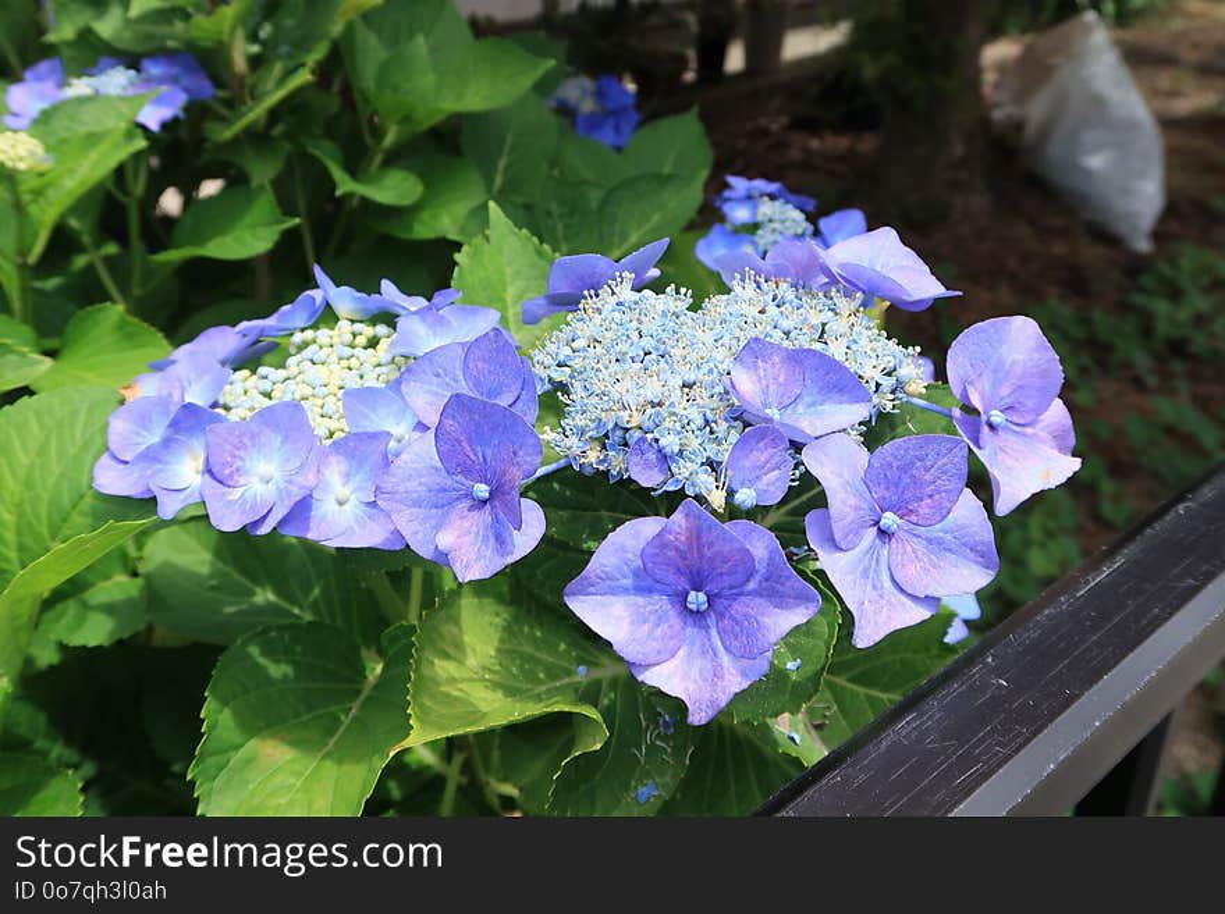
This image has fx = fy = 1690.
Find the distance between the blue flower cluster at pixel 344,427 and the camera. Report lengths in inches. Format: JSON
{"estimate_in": 19.7}
